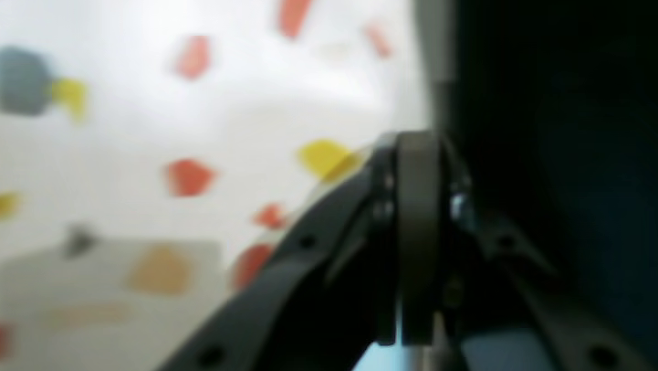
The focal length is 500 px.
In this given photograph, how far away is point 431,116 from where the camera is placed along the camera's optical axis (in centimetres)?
11.1

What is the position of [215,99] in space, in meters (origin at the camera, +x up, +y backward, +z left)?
(0.018, -0.111, 0.023)

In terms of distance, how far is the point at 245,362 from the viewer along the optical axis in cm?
6.5

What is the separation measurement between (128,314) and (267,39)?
6.7 centimetres

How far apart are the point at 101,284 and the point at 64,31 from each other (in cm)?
5.2

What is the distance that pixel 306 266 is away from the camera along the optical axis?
3.24 inches

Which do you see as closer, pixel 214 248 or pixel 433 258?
pixel 433 258

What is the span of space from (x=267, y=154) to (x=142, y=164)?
2.6 cm

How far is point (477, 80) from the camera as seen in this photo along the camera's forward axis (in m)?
0.111

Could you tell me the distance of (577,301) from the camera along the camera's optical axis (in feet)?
0.224

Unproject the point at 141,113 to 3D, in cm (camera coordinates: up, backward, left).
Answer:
(1.5, -11.1, 3.8)

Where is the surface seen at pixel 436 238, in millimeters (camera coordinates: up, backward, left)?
(-10, -92, -21)

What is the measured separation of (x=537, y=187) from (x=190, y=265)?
0.266 feet

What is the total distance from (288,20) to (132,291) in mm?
67

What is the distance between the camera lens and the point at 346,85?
112mm

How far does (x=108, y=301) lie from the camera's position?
0.115 metres

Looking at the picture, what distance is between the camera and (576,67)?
0.360ft

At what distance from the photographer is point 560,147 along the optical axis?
11.1 cm

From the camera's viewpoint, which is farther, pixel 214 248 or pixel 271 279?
pixel 214 248

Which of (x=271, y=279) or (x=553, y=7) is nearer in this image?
(x=271, y=279)

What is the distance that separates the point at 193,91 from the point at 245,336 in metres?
0.060
